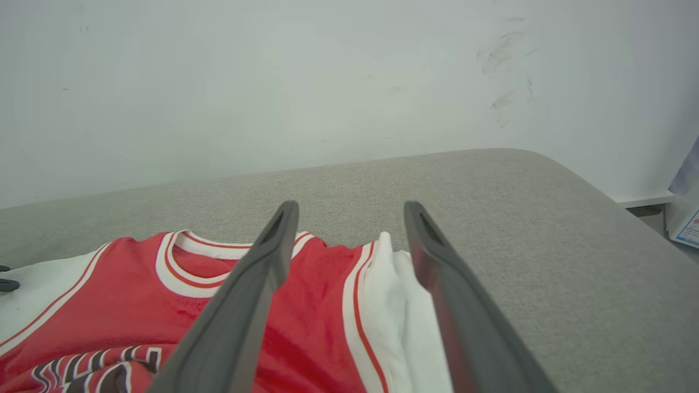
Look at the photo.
- What is the distance between the camera and the spot at (361, 76)? A rough figure will do.
- Roughly 496 mm from the viewpoint.
- I'm checking: the spot at (623, 201) further than 300 mm from the camera?
- yes
- How much depth separates the spot at (298, 333) from the spot at (114, 298)? A rough figure will do.
- About 46 mm further away.
- how far away is the spot at (106, 45) from the camera in this shot
A rough figure will do.
- Close to 451 mm.
- From the camera's point of view, is the spot at (262, 147) more than 1400 mm away?
- no
- How far does the spot at (112, 59) lie from the point of view of this shot? A rough figure will do.
- That's 464 mm.
- Give the 3D distance separating the spot at (262, 147) and the spot at (361, 76). A rough figure will do.
- Approximately 248 mm.
